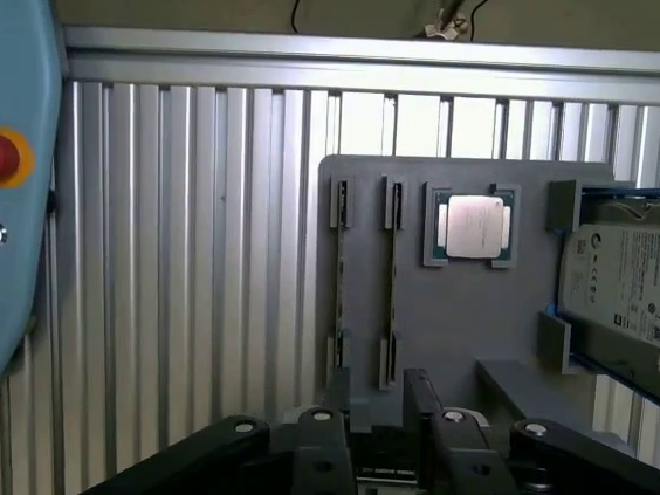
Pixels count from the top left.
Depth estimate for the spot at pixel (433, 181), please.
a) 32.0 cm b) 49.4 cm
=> a
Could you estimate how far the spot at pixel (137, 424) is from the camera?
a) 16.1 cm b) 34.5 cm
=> b
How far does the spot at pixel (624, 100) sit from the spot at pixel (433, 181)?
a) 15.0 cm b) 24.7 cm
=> a
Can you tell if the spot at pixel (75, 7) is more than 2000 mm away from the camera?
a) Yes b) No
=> b
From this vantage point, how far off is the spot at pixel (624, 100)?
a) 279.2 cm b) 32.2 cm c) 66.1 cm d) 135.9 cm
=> b
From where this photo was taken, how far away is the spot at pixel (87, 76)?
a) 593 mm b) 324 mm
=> b
